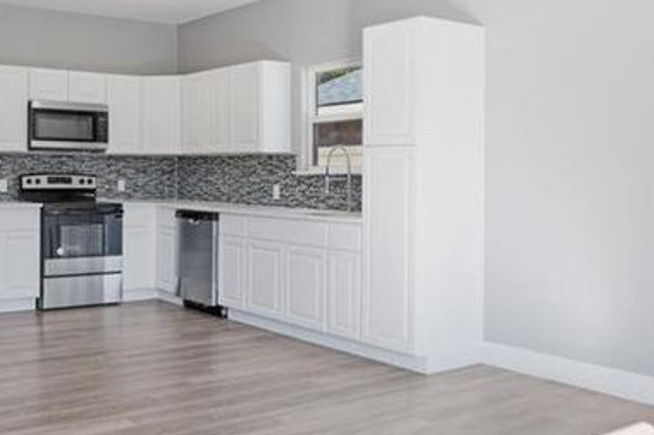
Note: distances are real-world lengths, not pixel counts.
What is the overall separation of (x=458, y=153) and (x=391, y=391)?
155 centimetres

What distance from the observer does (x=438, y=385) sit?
475 centimetres

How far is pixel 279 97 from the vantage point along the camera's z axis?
6.59 m

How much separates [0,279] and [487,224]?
3715 mm

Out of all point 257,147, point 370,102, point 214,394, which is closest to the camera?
point 214,394

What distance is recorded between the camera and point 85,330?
5.74 m

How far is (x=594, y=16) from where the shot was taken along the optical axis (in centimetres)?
475

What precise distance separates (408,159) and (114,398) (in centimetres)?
223

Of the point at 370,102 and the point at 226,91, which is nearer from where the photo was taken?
the point at 370,102

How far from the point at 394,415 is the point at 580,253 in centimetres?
152

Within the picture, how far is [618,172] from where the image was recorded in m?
4.70

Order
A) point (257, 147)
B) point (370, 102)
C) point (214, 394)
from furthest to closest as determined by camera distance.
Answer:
point (257, 147) → point (370, 102) → point (214, 394)

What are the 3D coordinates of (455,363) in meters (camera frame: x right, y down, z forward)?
(0.74, 0.88, 5.19)

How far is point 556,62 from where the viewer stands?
4947mm

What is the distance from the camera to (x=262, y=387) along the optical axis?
4.47 metres

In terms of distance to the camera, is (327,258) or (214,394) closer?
(214,394)

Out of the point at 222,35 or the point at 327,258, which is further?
the point at 222,35

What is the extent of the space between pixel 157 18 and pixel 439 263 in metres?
4.00

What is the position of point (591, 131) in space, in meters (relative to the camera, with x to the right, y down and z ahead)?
(1.41, -0.48, 4.80)

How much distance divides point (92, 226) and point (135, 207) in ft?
1.59

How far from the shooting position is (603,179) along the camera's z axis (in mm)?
4771

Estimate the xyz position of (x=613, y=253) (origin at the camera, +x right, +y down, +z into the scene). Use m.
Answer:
(1.50, 0.19, 4.74)

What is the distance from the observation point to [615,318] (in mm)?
4748
